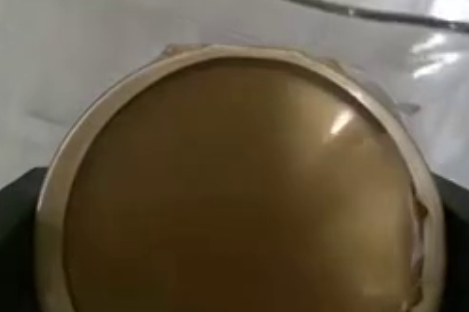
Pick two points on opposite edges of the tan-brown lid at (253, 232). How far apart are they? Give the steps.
Actual size ≈ 5.8 cm
Opposite edges: (34, 232), (443, 232)
Apparent size = 443 − 34 = 409 px
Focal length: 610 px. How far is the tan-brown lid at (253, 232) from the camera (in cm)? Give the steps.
Depth = focal length × actual size ÷ apparent size = 610 × 5.8 ÷ 409 = 8.7 cm
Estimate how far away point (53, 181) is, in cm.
8.8
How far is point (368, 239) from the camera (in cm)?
8.7
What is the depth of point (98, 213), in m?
0.088
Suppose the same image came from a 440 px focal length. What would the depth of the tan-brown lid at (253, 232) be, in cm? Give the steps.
Depth = focal length × actual size ÷ apparent size = 440 × 5.8 ÷ 409 = 6.2 cm
